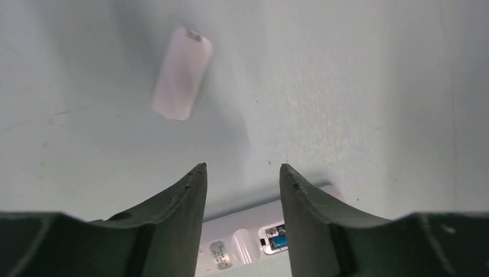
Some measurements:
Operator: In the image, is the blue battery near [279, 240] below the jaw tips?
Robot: Yes.
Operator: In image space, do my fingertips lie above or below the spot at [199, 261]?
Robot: Above.
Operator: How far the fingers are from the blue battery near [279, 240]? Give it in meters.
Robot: Roughly 0.081 meters.
